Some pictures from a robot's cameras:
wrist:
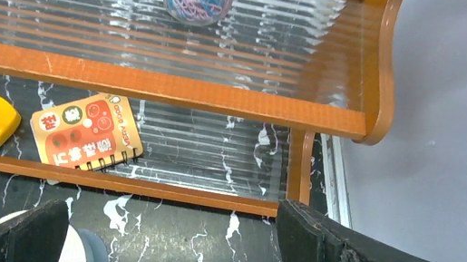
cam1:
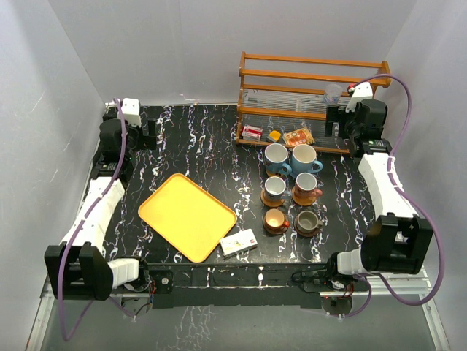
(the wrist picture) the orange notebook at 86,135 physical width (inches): 4.2
